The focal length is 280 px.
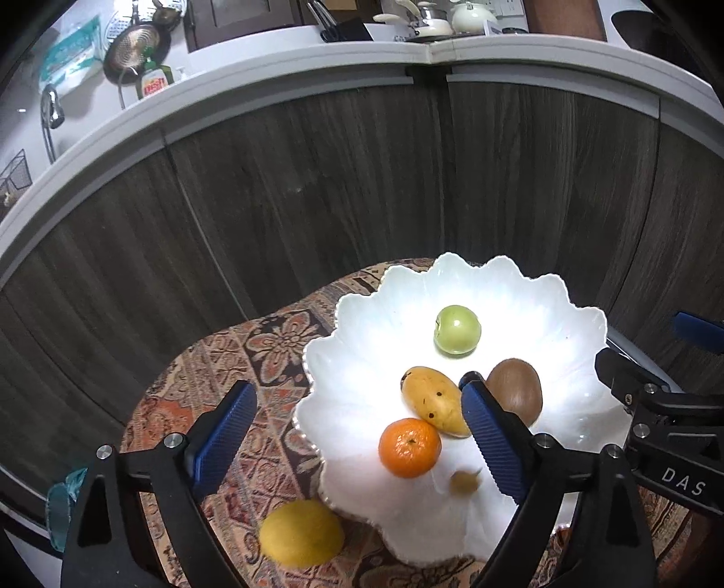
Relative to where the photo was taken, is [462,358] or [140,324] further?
[140,324]

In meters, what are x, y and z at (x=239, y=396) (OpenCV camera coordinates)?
(-0.043, 0.032, 0.090)

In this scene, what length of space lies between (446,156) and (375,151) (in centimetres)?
15.2

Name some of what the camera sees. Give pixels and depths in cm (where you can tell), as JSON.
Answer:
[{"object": "green round fruit", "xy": [456, 329], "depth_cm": 24.7}, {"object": "white counter", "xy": [272, 73]}, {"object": "patterned cloth", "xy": [254, 344], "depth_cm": 33.5}, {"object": "white scalloped bowl", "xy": [358, 317], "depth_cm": 27.1}, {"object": "lemon", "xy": [301, 534], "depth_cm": 13.4}, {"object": "small brownish fruit", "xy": [464, 482], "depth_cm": 17.9}]

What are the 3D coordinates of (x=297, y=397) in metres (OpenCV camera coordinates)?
(-0.064, 0.093, 0.271)

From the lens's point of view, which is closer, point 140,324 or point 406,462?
point 406,462

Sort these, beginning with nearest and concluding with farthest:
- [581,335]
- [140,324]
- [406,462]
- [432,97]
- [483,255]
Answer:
[406,462] < [581,335] < [140,324] < [432,97] < [483,255]

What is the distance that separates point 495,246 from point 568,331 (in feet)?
0.909

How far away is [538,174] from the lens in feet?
1.006

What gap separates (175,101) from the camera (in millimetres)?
209

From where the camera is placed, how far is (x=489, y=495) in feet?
0.536

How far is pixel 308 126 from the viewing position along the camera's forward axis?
13.17 inches

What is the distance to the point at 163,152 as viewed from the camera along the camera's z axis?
0.823 feet

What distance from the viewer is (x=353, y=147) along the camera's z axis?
386 mm

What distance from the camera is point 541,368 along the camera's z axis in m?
0.232

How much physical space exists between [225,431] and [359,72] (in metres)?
0.466

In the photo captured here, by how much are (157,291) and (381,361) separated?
0.347 metres

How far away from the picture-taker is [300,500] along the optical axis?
16.3 cm
